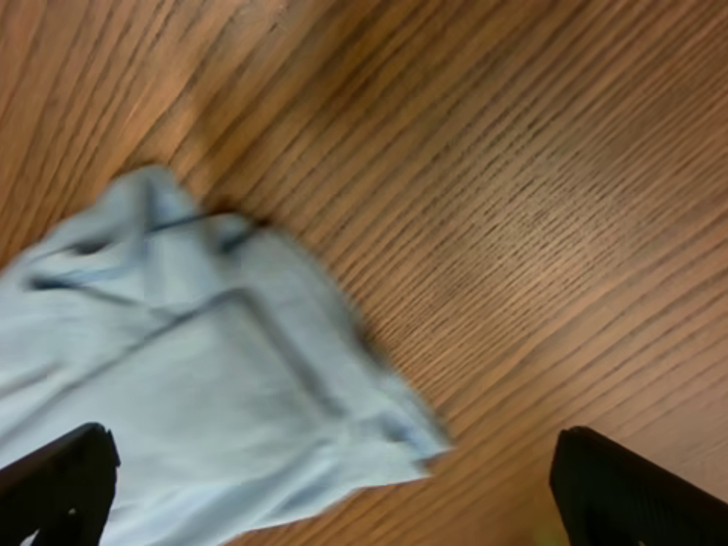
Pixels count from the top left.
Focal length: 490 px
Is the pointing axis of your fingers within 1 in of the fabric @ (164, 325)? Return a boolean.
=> false
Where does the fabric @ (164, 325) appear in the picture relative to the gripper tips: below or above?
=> above
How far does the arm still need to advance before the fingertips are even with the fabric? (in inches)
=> 4 in
